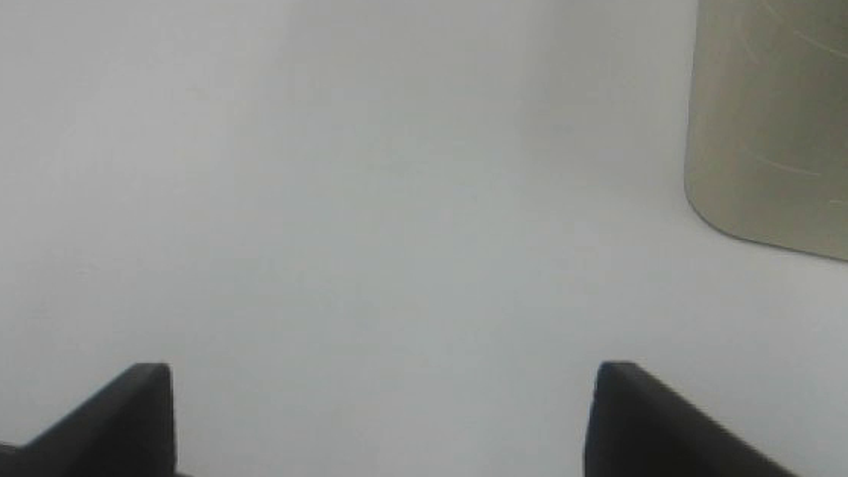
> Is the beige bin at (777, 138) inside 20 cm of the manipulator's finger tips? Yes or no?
No.
